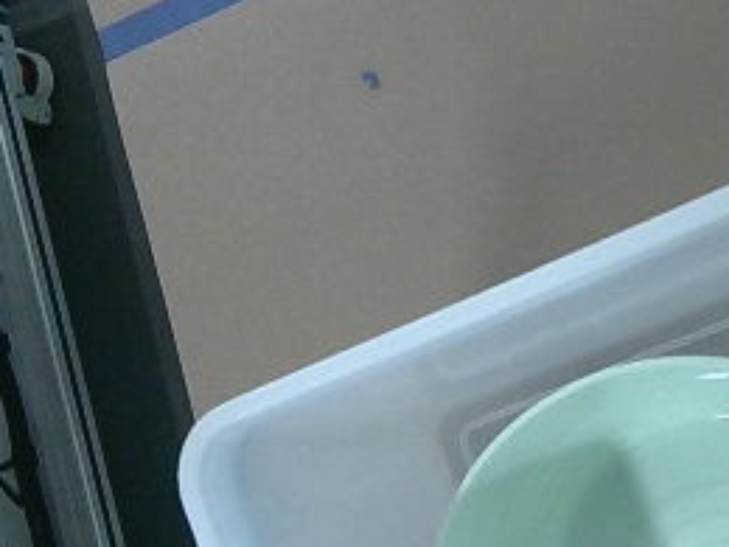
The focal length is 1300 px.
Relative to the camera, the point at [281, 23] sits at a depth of 35.3 centimeters.
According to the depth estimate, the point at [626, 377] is 28.1 centimeters from the camera.
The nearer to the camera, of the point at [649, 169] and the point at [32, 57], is the point at [649, 169].
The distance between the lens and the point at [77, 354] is 128.2 centimeters.
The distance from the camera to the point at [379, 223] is 34.0 centimeters.
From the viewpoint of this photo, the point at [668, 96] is 30.8 centimeters away.
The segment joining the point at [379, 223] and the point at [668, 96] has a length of 8.1 centimeters.
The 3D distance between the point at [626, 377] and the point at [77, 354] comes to 105.7 centimeters.
